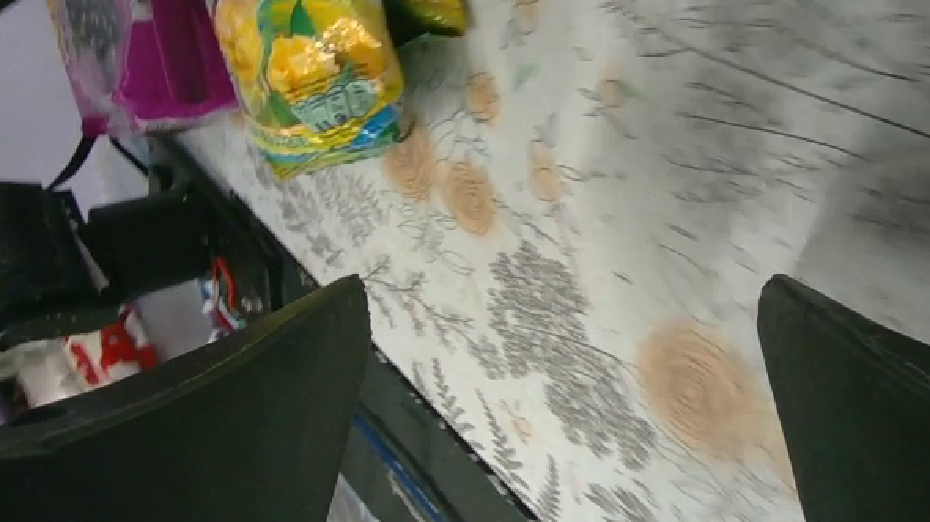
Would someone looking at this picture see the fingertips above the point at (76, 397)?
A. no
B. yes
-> B
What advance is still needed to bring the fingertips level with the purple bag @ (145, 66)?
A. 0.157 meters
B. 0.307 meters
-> A
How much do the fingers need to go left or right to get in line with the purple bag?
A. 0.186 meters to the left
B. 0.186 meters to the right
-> A
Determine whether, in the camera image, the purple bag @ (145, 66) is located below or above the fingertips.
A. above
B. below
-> A
